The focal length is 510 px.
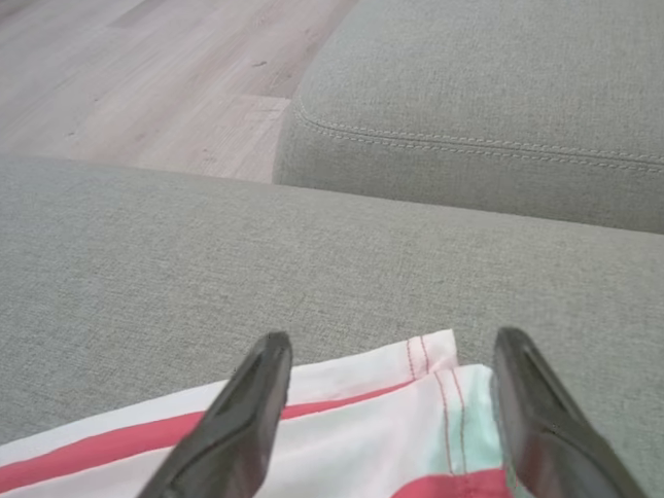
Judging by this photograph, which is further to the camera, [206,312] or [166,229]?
[166,229]

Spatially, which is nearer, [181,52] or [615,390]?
[615,390]

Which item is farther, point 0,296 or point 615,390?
point 0,296

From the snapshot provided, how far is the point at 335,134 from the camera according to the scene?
1.339 feet

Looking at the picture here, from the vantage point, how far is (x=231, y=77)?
49.94 inches

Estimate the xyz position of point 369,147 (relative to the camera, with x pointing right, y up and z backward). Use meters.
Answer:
(0.029, 0.076, -0.396)

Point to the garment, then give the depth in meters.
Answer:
[363,428], 0.150 meters

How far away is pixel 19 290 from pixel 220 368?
0.117 m

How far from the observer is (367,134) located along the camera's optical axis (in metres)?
0.398

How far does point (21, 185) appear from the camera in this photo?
33.0 cm

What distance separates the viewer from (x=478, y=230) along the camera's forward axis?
0.827ft

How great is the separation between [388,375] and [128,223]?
17.8 cm

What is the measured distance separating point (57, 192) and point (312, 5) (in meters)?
1.396

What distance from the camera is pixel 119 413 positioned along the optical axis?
0.175 metres

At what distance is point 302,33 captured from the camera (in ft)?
4.596

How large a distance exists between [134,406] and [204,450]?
4.59 inches

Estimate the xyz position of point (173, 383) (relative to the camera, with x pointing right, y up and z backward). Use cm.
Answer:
(-5.8, -5.0, -18.9)

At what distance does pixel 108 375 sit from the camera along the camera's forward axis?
19.6cm
